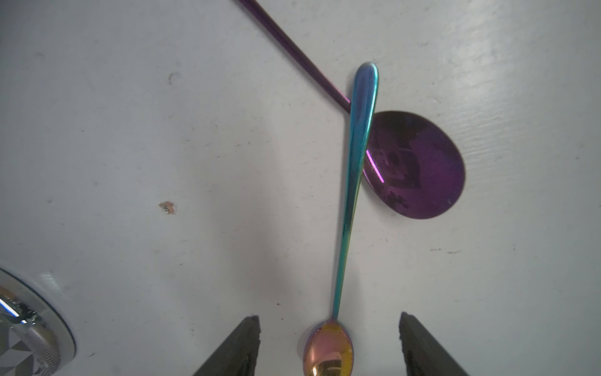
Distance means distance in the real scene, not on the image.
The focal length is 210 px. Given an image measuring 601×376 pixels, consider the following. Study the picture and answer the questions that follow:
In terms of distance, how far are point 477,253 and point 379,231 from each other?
2.30 inches

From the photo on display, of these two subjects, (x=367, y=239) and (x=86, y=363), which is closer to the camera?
(x=367, y=239)

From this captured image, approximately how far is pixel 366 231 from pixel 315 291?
6.1 cm

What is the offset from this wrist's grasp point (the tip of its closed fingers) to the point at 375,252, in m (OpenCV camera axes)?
(0.036, -0.020, 0.042)

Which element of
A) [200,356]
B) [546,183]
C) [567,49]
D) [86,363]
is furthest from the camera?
[86,363]

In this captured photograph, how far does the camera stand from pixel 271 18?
9.6cm

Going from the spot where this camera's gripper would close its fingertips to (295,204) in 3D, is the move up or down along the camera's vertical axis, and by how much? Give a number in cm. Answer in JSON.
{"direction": "up", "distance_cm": 4.9}

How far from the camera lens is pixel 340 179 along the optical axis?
0.395 ft

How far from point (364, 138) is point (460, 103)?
0.152ft

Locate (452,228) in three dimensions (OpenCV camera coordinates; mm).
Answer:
(77, 14, 123)

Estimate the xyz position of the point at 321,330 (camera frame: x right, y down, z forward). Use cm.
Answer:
(0.2, 8.8, 15.5)

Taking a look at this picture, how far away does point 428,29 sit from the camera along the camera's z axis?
8.9 cm

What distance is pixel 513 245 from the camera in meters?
0.122

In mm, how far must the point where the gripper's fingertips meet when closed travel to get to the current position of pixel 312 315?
81

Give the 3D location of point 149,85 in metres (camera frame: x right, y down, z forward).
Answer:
(-0.094, -0.060, 0.116)

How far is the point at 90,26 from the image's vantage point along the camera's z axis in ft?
0.356

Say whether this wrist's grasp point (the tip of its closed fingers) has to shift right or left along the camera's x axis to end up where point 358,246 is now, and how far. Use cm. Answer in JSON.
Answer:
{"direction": "right", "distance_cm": 2.5}

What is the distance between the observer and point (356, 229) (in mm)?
132

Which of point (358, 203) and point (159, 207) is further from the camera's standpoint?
point (159, 207)

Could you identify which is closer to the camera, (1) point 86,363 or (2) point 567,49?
(2) point 567,49

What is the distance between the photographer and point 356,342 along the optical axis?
0.576 feet

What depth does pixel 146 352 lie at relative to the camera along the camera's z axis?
0.231 meters

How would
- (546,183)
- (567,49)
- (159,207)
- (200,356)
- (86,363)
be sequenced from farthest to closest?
(86,363) > (200,356) > (159,207) > (546,183) > (567,49)

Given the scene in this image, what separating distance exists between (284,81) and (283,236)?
0.086 metres

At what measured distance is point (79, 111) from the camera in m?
0.128

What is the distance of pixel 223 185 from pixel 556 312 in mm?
229

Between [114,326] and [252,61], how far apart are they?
0.925 ft
